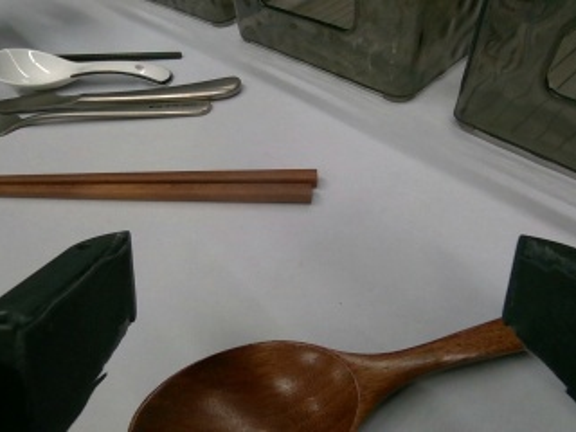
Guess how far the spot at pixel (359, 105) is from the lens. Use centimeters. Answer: 21.8 centimeters
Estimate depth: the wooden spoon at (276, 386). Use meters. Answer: 0.116 meters
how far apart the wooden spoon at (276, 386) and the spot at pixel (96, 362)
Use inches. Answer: 2.3 inches
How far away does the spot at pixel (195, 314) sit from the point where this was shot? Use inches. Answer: 5.7 inches
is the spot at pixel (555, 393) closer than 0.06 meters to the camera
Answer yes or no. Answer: no
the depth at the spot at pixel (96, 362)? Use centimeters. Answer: 7.2 centimeters
